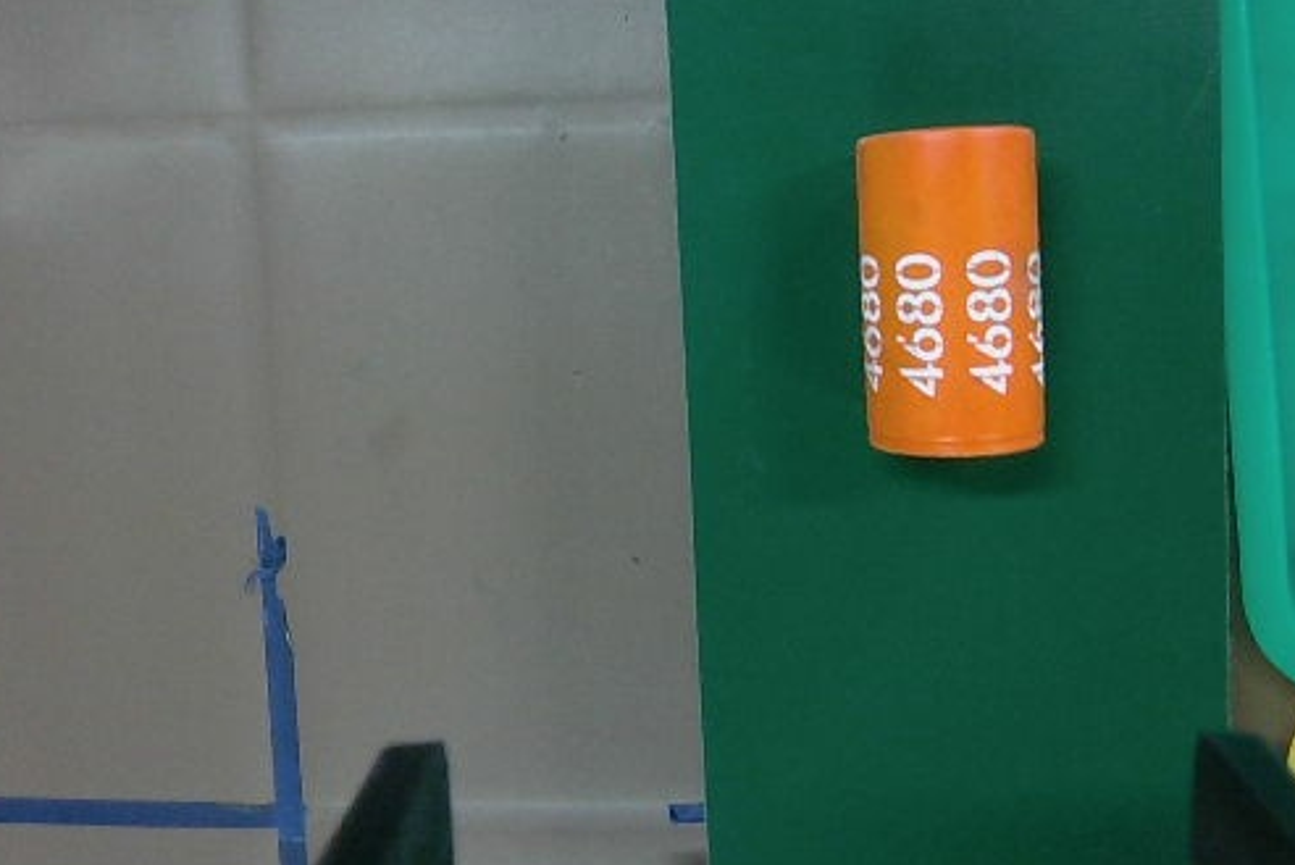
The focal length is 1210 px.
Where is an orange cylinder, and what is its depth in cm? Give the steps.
Position in the image: (949, 222)
Endpoints: (944, 130), (957, 456)
Apparent span = sqrt((957 - 944)^2 + (456 - 130)^2) = 326 px
True span: about 8.4 cm
Distance = focal length * true span / apparent span = 1210 * 8.4 / 326 = 31.2 cm
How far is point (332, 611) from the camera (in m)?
0.430
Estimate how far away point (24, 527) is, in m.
0.436
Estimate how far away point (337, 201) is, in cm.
41.7
